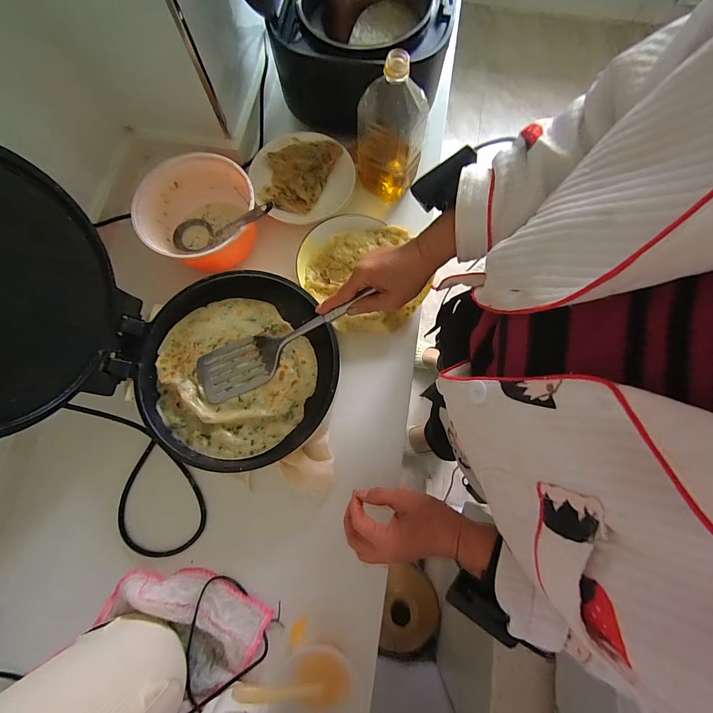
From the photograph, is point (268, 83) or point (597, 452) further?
point (268, 83)

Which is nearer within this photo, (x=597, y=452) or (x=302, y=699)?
(x=597, y=452)

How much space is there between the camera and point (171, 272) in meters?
0.55

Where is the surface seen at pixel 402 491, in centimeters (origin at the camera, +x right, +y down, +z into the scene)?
(5.1, 15.0, 38.5)

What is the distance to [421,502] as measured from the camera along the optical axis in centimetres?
37.0

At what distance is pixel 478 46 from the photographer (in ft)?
5.03

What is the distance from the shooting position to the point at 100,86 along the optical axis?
0.51 metres

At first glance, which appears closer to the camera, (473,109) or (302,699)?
(302,699)

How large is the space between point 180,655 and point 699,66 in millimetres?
668

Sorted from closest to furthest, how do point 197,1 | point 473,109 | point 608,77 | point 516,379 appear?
point 516,379, point 608,77, point 197,1, point 473,109

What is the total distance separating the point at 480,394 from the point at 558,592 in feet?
0.39

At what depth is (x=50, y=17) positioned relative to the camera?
423 millimetres

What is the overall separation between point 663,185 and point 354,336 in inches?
15.94

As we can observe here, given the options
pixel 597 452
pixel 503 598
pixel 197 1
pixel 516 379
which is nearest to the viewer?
pixel 597 452

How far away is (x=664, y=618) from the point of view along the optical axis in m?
0.15

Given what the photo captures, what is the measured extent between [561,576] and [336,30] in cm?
77.3

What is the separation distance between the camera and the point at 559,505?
0.648 feet

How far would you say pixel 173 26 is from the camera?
43.9 centimetres

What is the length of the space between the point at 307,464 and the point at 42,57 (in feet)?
2.14

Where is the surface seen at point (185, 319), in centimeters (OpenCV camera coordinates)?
(-25.0, -5.5, 50.8)

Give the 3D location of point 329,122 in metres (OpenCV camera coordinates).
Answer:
(-0.044, -0.391, 0.580)

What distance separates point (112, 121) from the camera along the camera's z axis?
565 mm

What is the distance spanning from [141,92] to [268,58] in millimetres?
226
